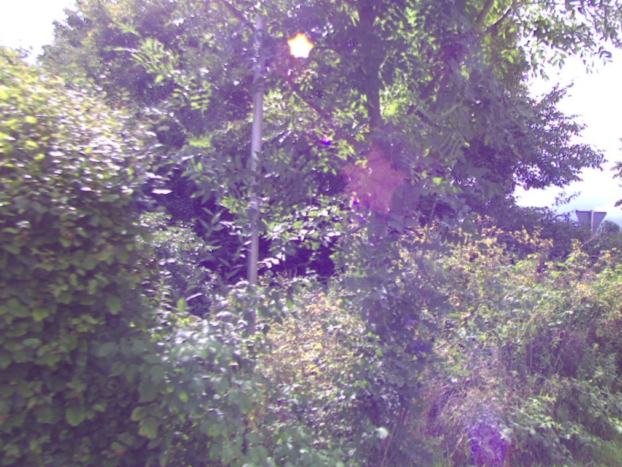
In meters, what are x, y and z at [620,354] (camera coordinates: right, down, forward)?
(2.99, 1.12, 5.55)

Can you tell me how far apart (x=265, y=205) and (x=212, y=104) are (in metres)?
1.09

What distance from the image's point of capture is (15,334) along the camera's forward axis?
240cm

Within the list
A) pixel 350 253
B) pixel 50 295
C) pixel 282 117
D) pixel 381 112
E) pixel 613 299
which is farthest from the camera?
pixel 613 299

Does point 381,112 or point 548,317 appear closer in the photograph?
point 381,112

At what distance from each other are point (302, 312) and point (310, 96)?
55.4 inches

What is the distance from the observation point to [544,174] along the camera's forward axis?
12231 mm

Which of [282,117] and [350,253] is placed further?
[282,117]

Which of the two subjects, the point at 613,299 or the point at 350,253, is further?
the point at 613,299

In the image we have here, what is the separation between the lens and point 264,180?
374 cm

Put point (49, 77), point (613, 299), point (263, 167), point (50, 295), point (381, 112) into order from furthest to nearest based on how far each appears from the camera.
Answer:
point (613, 299)
point (381, 112)
point (263, 167)
point (49, 77)
point (50, 295)

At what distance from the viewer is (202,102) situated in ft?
14.3

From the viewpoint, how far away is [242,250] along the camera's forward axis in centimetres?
298

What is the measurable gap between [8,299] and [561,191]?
9.87m

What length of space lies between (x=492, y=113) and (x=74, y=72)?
2.39 meters

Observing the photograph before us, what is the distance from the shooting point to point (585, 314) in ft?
17.5

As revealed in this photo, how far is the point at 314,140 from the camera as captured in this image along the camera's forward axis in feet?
14.2

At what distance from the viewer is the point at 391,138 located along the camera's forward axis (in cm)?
312

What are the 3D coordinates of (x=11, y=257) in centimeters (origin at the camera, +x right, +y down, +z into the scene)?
(-111, 9, 244)

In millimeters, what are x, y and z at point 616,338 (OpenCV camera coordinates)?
(2839, 935, 5361)

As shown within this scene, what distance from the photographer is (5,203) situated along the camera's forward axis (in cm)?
240

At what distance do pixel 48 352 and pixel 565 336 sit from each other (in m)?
7.70

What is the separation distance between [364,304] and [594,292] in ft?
9.43
